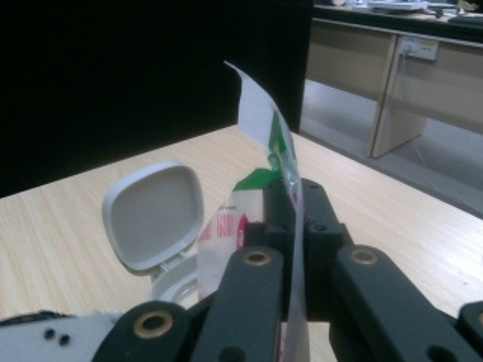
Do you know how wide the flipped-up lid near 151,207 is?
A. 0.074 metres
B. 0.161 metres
A
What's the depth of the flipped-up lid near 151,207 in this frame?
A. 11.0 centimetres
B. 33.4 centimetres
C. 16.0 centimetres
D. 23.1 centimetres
D
